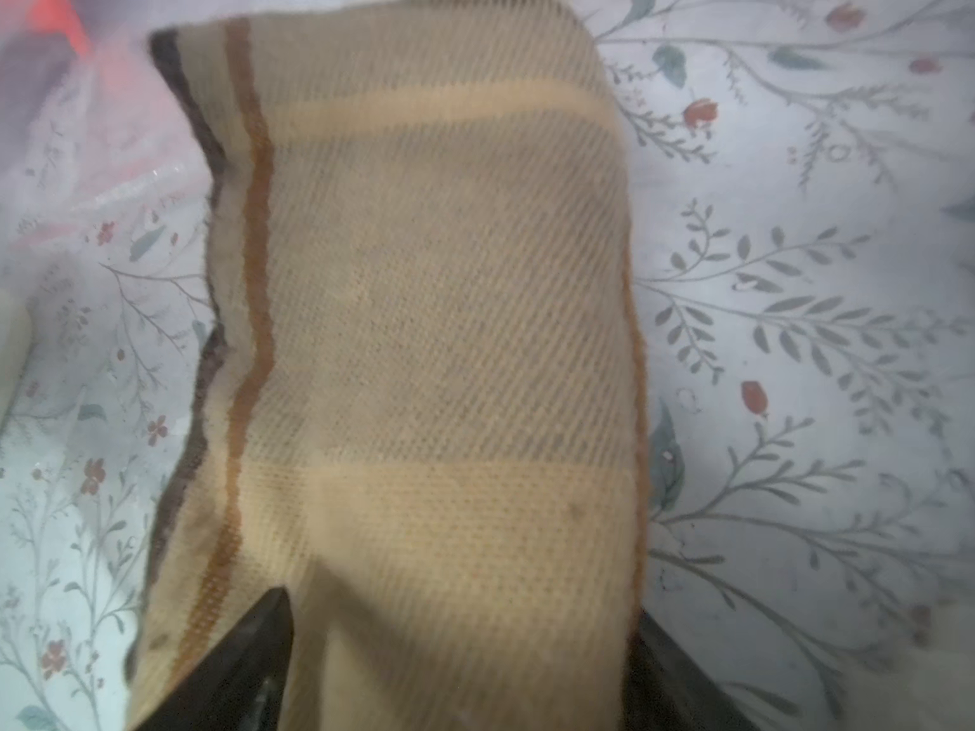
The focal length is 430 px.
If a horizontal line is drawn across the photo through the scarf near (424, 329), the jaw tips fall below it.
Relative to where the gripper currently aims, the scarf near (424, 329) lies 1cm left and 5cm up.
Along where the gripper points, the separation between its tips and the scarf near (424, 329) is 3cm.
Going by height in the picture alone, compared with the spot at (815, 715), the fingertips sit higher.
